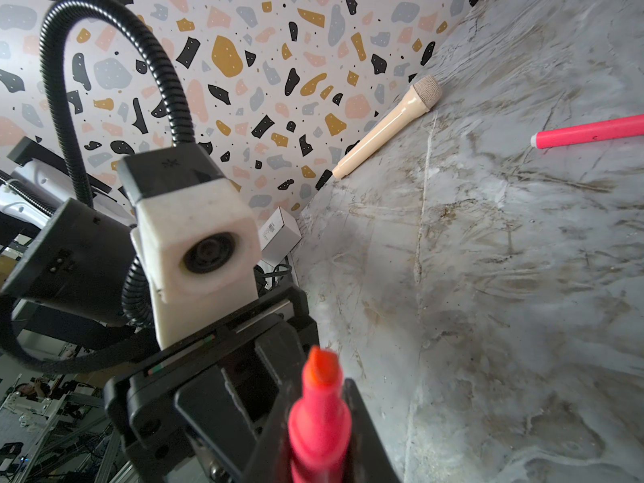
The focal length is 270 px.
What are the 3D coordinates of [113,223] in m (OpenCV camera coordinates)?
(-0.120, -0.010, 0.154)

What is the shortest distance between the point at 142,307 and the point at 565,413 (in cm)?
26.7

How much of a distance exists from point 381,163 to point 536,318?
0.339m

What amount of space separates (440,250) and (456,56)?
0.377 m

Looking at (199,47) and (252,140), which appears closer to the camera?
(199,47)

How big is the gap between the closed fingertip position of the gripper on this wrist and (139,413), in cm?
7.0

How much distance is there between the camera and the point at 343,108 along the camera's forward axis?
24.67 inches

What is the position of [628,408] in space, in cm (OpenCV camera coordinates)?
(18.3, 9.3, 16.4)

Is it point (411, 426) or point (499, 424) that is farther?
point (411, 426)

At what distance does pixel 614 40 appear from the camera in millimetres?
284

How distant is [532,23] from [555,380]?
17.50 inches

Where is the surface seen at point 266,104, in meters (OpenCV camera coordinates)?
(-0.121, -0.279, 0.589)

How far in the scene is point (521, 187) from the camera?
0.916ft

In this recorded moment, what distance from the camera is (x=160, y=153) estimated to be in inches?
3.67

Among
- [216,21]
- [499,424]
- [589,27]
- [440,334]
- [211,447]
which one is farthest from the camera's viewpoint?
[216,21]

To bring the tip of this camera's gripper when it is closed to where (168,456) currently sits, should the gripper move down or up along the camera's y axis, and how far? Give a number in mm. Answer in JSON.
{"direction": "down", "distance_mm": 40}

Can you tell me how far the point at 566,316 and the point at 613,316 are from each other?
0.080 feet

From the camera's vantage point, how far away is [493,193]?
299mm

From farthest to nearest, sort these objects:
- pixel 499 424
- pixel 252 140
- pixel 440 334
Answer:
pixel 252 140
pixel 440 334
pixel 499 424

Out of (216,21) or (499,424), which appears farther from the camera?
(216,21)

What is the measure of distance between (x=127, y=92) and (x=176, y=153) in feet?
1.951

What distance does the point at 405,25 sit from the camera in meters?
0.578

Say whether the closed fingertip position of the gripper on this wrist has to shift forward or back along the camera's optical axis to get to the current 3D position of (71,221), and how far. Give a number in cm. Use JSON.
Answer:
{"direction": "forward", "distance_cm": 4.2}

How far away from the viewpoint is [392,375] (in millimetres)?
281

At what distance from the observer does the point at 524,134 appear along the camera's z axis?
1.006 feet

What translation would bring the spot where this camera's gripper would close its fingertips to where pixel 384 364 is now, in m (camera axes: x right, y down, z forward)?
(0.068, 0.073, 0.197)

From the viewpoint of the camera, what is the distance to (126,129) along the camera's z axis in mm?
551
